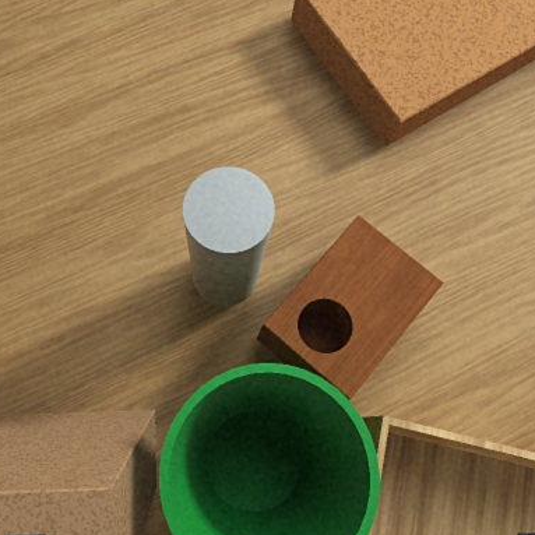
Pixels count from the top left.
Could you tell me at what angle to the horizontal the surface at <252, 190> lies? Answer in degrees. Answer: 0°
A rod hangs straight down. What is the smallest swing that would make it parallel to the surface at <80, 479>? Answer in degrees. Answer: 12°
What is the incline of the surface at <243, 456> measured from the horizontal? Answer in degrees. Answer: 0°
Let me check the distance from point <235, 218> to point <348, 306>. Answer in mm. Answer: 72 mm
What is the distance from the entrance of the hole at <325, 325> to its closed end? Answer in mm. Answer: 29 mm
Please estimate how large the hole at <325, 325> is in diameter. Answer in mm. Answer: 23 mm
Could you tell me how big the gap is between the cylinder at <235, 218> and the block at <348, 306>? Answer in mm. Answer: 16 mm
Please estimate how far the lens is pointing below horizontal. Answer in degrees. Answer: 74°
